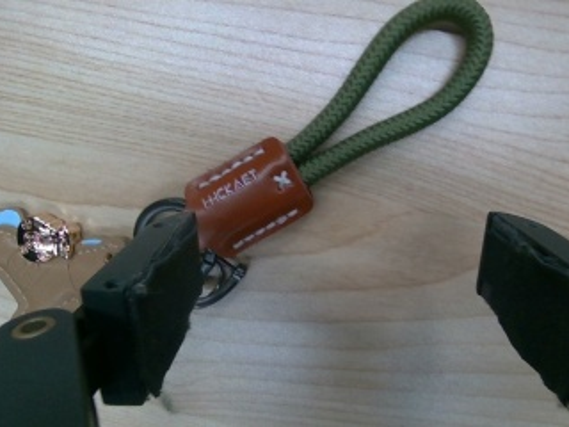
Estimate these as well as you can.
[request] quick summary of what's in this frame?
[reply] A cord keychain with a leather sleeve and dark metal rings lies on a light wood-grain surface next to a tan stitched charm, with black gripper fingers at the edges.
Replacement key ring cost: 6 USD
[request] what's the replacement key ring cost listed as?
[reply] The replacement key ring cost is listed as 6 USD.
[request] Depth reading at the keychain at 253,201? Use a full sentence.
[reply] The estimated depth of the keychain at 253,201 from the camera is 11.1 centimeters.
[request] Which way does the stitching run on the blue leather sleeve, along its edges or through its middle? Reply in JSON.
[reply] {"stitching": "along its edges", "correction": "the leather sleeve is reddish-brown, not blue"}
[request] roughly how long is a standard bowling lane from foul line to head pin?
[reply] It's 60 feet, or about 18.3 meters.
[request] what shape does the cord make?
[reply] The cord makes a long teardrop-shaped loop.
